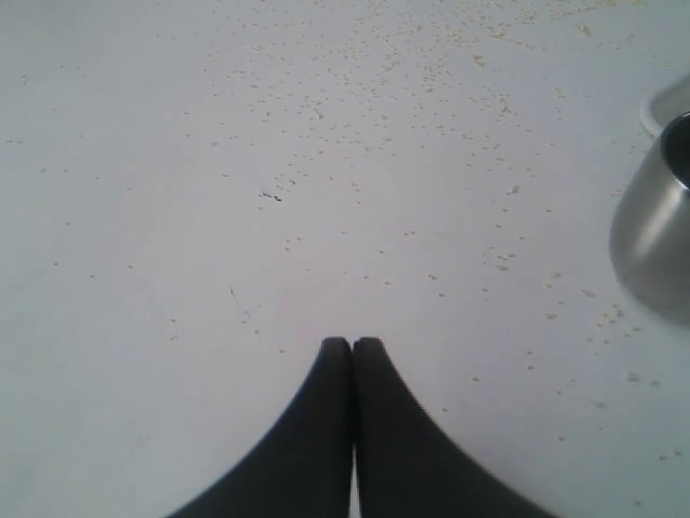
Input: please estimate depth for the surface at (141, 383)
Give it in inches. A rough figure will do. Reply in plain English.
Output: I'd say 10 inches.
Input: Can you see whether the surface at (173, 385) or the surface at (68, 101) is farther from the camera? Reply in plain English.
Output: I'd go with the surface at (68, 101).
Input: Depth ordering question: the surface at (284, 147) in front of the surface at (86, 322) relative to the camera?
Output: No.
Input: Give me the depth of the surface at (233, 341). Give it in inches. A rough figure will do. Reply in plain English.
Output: That's 10 inches.
